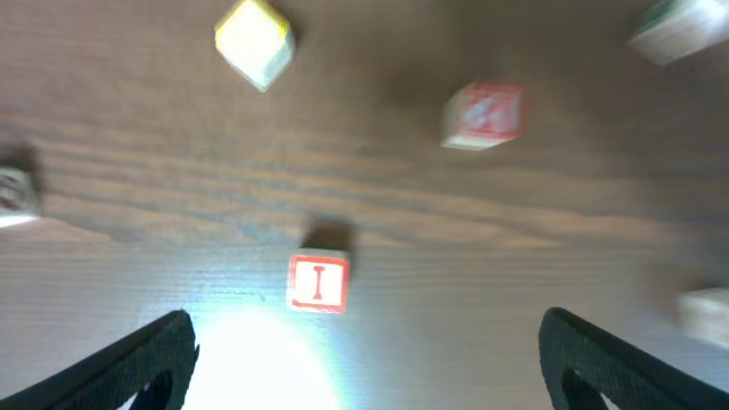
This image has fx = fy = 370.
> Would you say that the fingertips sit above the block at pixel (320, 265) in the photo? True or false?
false
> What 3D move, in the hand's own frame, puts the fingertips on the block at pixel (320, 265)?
left 23mm; down 46mm; forward 100mm
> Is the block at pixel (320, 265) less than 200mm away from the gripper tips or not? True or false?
true
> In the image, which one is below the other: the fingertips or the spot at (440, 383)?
the spot at (440, 383)
